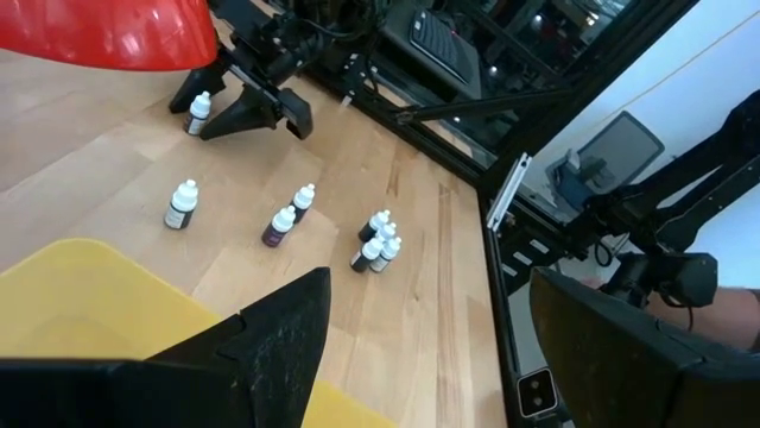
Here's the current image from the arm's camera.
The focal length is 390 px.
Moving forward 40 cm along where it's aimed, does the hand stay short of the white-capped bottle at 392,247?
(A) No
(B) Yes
(A)
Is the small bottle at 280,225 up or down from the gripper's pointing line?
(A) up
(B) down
(B)
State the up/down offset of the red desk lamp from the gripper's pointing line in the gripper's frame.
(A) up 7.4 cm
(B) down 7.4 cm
(A)
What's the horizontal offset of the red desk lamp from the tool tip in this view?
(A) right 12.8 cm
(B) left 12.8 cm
(B)
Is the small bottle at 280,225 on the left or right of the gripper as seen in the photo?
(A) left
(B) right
(A)
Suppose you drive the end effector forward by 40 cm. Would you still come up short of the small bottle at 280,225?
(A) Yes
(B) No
(B)
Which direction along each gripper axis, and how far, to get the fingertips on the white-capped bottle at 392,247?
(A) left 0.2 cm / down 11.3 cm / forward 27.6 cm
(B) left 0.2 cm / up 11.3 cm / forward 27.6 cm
(A)
